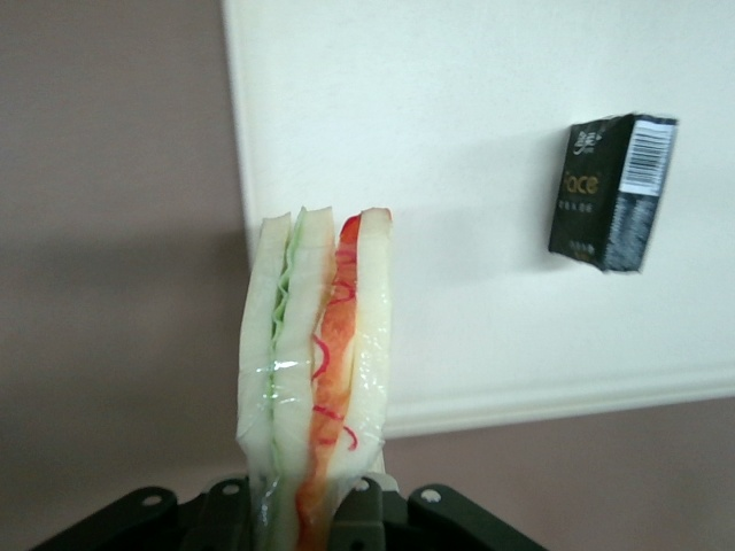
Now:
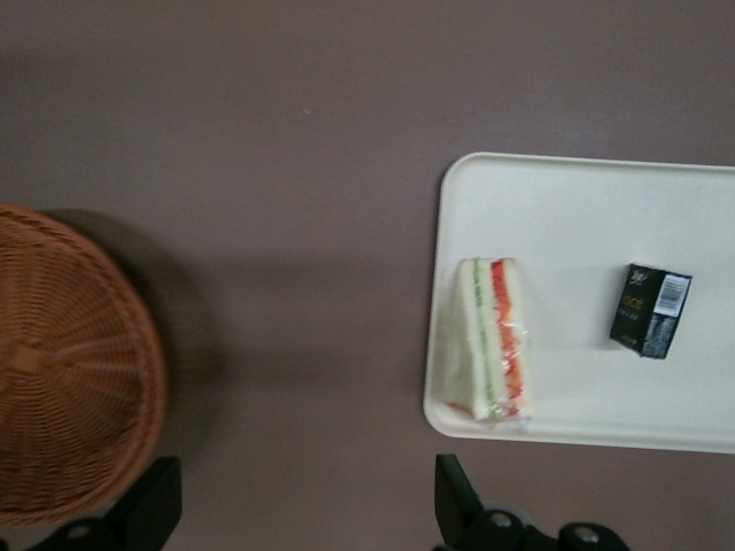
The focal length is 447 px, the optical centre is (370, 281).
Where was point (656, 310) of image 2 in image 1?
[623, 188]
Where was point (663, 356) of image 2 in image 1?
[637, 265]
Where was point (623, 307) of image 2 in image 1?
[565, 196]
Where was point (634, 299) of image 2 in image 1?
[583, 178]
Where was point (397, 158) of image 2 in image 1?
out of view
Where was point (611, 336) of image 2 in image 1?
[552, 248]
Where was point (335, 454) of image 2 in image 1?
hidden
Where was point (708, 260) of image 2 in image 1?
[684, 108]
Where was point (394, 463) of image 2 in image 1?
hidden
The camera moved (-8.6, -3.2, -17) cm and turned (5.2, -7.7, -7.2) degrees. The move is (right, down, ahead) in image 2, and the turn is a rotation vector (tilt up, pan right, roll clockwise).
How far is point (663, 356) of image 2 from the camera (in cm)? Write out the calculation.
Same point in image 1: (637, 265)
Lens distortion: small
Without the rotation = (637, 265) rotated by (-5.2, 7.7, 7.2) degrees = (725, 347)
Shift in x = 725 - 663 = 62 px
Pixels from centre = 725 - 370 = 355 px
Depth = (focal length × move right - pixels from centre × move ahead) / shift = (447 × (-8.6) - 355 × (-17)) / 62 = (-3844.2 - (-6035)) / 62 = 2190.8 / 62 = 35.3 cm
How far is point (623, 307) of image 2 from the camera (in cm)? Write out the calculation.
Same point in image 1: (565, 196)
Lens distortion: small
Without the rotation = (565, 196) rotated by (-5.2, 7.7, 7.2) degrees = (646, 263)
Shift in y = 263 - 307 = -44 px
Pixels from centre = 263 - 281 = -18 px
Depth = (focal length × move down - pixels from centre × move ahead) / shift = (447 × (-3.2) - (-18) × (-17)) / (-44) = (-1430.4 - 306) / (-44) = -1736.4 / (-44) = 39.5 cm
